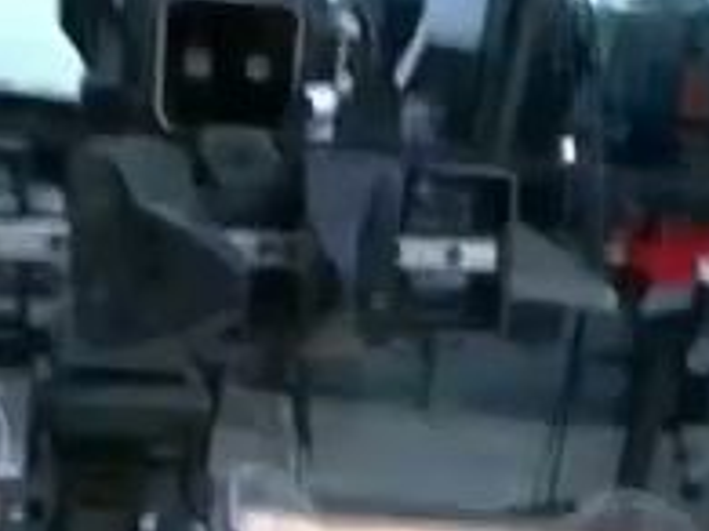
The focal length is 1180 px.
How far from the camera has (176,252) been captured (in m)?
0.326

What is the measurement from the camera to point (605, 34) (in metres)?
3.542

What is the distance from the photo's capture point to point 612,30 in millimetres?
3541

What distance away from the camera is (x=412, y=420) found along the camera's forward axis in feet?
12.117

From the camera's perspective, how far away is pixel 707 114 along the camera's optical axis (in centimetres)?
359.7

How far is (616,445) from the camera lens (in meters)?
3.450

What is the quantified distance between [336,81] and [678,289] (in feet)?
7.476

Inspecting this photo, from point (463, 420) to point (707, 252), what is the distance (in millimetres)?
1277

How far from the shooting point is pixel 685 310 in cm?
244.4

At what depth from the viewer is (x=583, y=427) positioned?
3.605 metres

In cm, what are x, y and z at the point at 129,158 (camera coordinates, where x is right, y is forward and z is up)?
(-6.3, 34.9, 2.9)

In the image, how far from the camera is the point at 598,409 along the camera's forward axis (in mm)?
3608

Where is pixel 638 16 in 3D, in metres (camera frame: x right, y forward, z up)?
(0.853, 3.537, 0.736)

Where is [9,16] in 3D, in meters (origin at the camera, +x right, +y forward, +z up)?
(-0.829, 3.055, 0.595)

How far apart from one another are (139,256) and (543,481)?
3100mm
